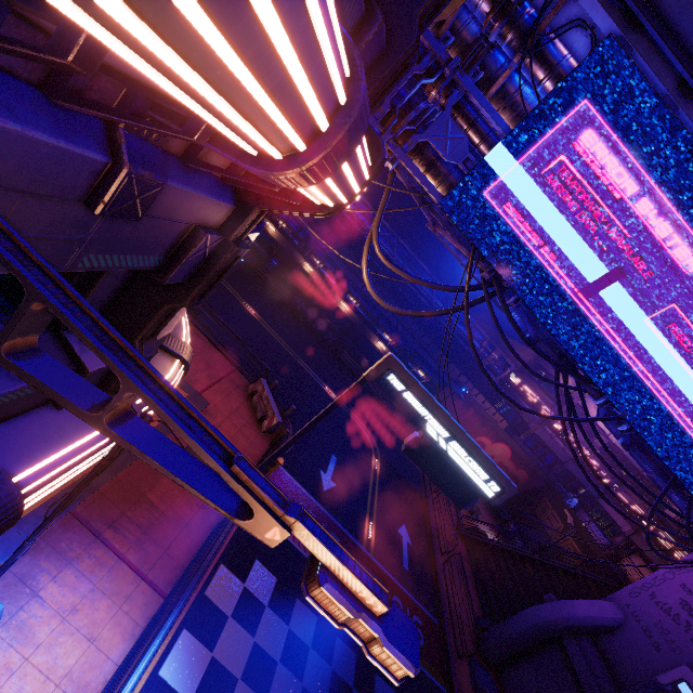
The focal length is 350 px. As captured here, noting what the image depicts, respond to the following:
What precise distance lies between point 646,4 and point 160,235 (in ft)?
31.9

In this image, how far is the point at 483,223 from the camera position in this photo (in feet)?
29.3

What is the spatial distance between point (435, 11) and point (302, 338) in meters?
24.5

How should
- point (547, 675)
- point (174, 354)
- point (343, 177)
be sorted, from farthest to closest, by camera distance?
point (547, 675) > point (174, 354) > point (343, 177)

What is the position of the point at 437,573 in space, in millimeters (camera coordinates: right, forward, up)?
(4782, 18109, -11856)

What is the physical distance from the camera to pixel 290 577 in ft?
37.1

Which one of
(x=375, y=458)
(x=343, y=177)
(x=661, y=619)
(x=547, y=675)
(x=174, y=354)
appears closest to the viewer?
(x=343, y=177)

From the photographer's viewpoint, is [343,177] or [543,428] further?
[543,428]

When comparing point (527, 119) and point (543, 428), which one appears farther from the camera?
point (543, 428)

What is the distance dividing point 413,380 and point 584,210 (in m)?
5.69

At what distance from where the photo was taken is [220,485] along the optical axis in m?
1.78

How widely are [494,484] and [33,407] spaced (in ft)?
33.4

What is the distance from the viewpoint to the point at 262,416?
15305 mm

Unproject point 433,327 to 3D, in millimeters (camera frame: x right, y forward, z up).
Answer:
(8482, 33719, 1844)

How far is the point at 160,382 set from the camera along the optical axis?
1710 mm

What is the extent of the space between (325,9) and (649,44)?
9494 millimetres

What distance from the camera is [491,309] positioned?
33.1 ft

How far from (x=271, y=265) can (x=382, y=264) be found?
32.8 ft

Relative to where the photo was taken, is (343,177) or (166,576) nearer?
(343,177)

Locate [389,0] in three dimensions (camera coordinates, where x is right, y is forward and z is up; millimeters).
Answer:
(399, 3232, 3227)

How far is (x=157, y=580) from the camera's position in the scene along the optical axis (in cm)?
819

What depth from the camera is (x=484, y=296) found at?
10.5 meters

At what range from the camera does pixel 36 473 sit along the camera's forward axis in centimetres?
370
